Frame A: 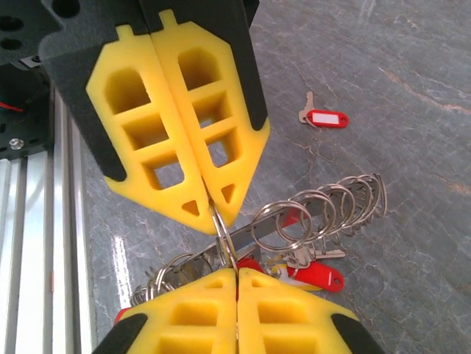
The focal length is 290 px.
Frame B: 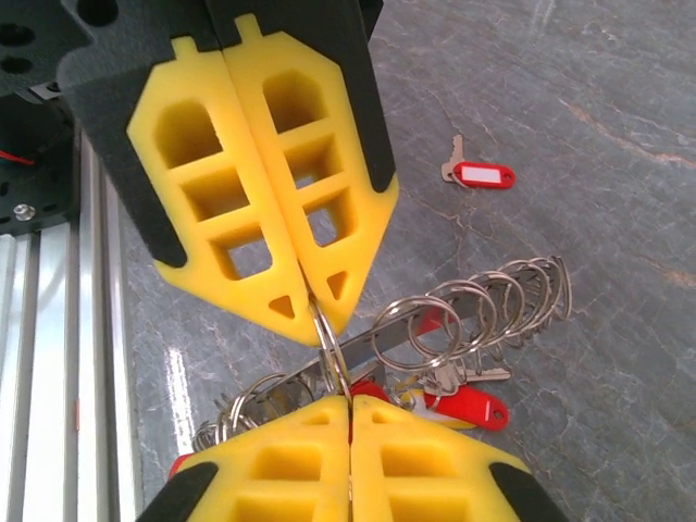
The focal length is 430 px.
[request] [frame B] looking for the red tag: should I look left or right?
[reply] Right
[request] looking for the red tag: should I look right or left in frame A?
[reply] Right
